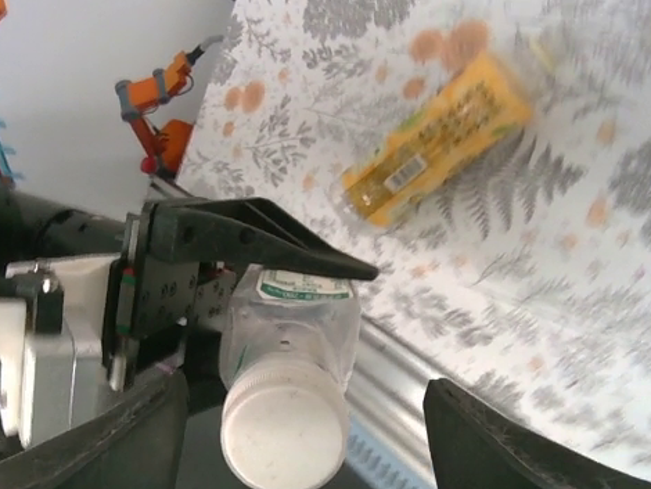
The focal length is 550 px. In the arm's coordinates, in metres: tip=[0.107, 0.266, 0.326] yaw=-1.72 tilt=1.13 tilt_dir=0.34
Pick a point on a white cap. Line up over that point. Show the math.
White cap: at (286, 412)
Where the gripper would land: (634, 361)
Error right in the picture ≈ -0.025 m
Error up in the picture ≈ -0.011 m
Picture right, in the arm's axes = (cos(yaw), sin(yaw)) = (cos(-1.72), sin(-1.72)) = (-0.149, -0.989)
Picture up, in the arm's axes = (-sin(yaw), cos(yaw)) = (0.989, -0.149)
Move = error right · picture right + error up · picture up = -0.025 · (-0.149, -0.989) + (-0.011) · (0.989, -0.149) = (-0.007, 0.026) m
New position = tip + move = (0.107, 0.266) + (-0.007, 0.026) = (0.100, 0.292) m
Length of the move = √((-0.007)² + 0.026²) = 0.027 m
Lined up before moving (within 0.02 m)? 0.027 ≥ 0.02, so no
